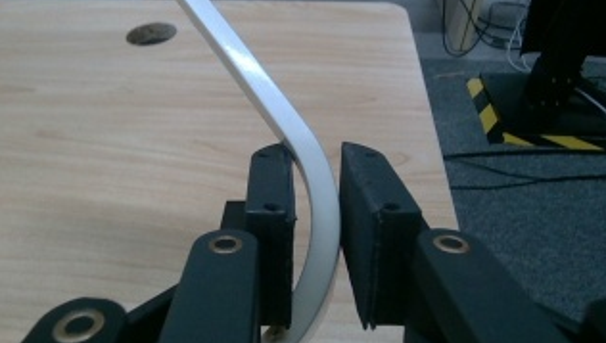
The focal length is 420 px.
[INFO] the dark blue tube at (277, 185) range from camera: No dark blue tube visible.
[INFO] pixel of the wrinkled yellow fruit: Can't see any wrinkled yellow fruit.
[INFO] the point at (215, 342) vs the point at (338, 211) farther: The point at (338, 211).
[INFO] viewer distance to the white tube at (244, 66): 0.111 m.
